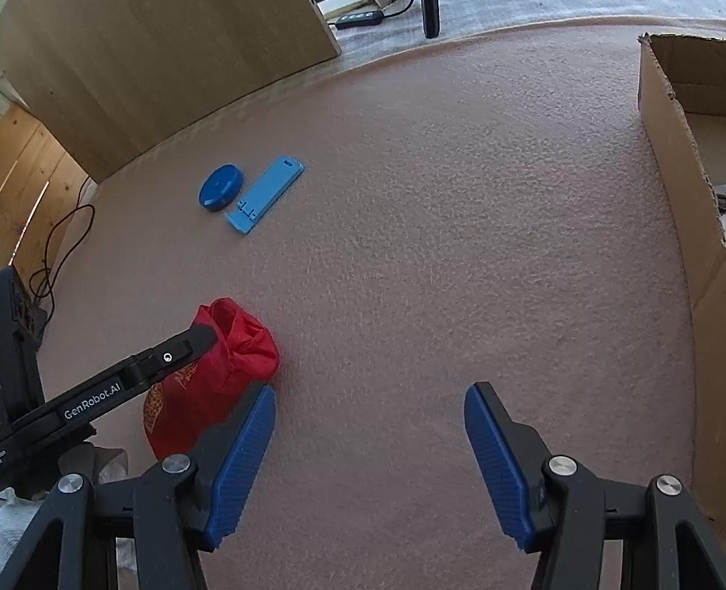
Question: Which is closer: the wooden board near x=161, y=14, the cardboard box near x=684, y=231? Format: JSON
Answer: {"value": "cardboard box"}

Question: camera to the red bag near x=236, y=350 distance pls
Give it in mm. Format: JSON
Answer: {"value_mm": 222}

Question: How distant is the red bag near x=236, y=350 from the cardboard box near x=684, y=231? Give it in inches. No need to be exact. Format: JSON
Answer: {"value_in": 10}

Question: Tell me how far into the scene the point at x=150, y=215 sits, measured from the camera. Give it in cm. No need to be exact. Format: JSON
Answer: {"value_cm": 42}

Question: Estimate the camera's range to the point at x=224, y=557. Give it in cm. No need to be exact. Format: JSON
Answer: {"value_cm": 20}

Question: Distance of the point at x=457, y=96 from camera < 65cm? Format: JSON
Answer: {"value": true}

